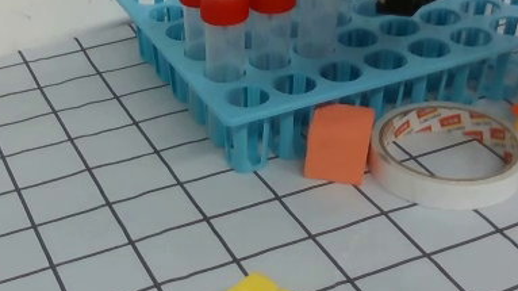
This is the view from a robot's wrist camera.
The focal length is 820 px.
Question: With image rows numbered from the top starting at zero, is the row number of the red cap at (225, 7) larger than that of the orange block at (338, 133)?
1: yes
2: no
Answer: 2

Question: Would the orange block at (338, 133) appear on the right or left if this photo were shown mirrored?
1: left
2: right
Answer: 1

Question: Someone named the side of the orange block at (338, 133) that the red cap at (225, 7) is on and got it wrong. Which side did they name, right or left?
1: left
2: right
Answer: 2

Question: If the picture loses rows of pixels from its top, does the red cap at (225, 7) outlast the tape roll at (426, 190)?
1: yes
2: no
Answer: 2

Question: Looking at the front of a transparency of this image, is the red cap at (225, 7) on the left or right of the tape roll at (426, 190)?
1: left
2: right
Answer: 1

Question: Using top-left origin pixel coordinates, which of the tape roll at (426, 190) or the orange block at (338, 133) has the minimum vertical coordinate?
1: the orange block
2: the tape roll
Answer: 1

